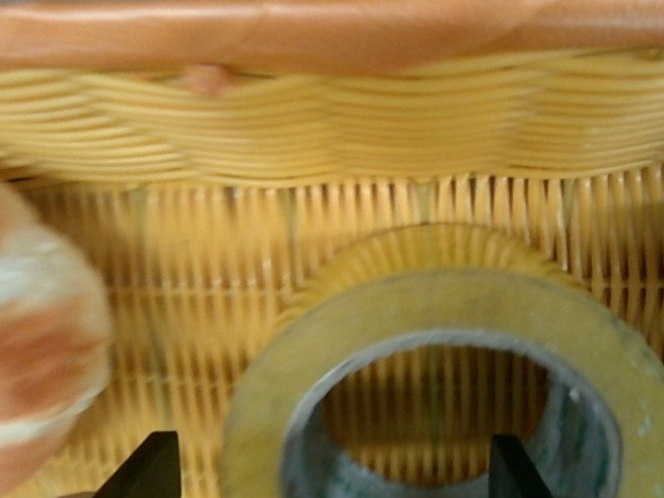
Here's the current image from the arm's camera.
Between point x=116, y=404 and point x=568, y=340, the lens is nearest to point x=568, y=340.
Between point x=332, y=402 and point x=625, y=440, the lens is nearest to point x=625, y=440.
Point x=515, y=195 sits 157 mm from the camera.
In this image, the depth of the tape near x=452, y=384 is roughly 173 mm.
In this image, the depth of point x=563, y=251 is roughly 159 mm.
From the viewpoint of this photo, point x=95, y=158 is 150 mm away.
